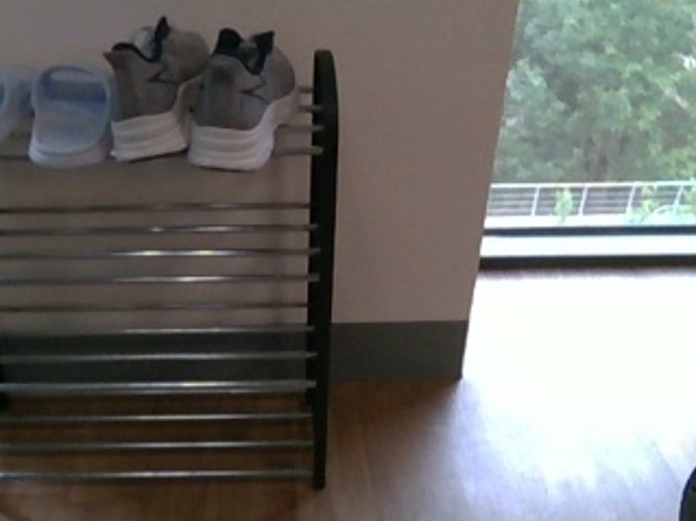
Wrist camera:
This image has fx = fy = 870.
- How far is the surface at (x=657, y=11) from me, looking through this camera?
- That's 151.8 cm.
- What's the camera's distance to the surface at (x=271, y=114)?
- Roughly 93.4 cm from the viewpoint.
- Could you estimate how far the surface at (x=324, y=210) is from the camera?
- It's about 99.0 cm away.
